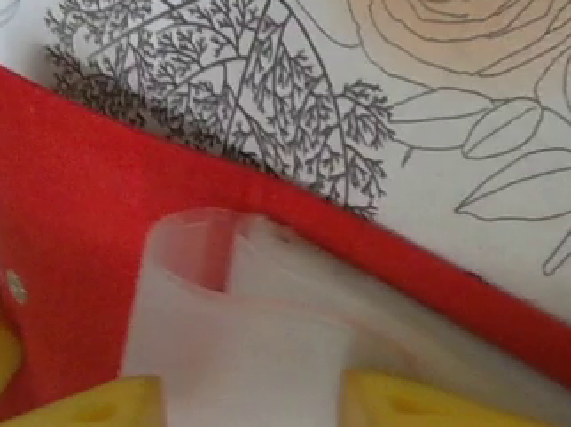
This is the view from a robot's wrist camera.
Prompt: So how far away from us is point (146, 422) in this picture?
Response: 3.2 inches

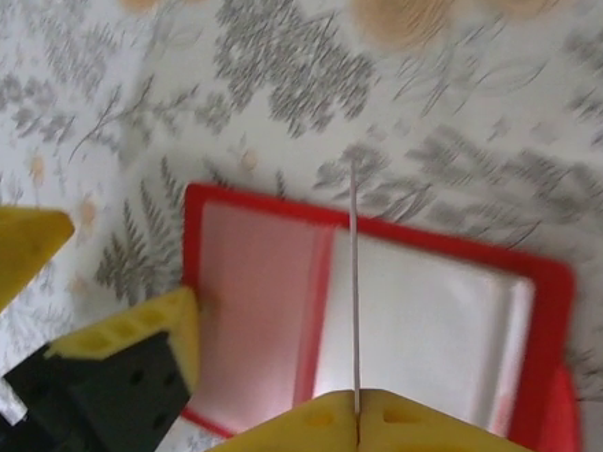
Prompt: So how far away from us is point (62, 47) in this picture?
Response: 12.2 inches

